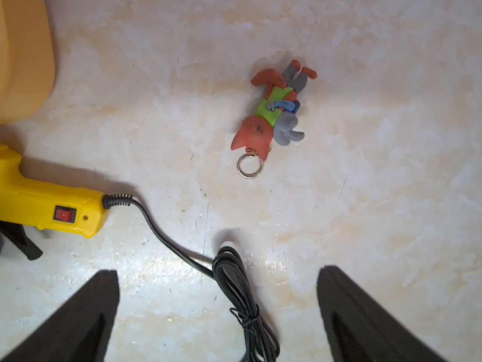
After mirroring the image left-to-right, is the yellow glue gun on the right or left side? Right.
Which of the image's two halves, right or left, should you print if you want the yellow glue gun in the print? Left.
